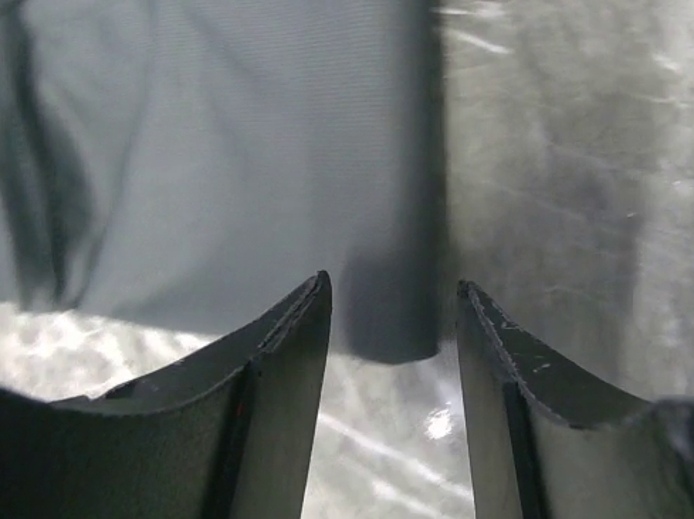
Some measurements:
Operator: Looking at the image, how far left or right of the fingertips is the grey cloth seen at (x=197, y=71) (cm)? Round it.
Robot: left 7cm
Operator: camera to the grey cloth distance pls
In cm, please. Round it.
Robot: 19cm
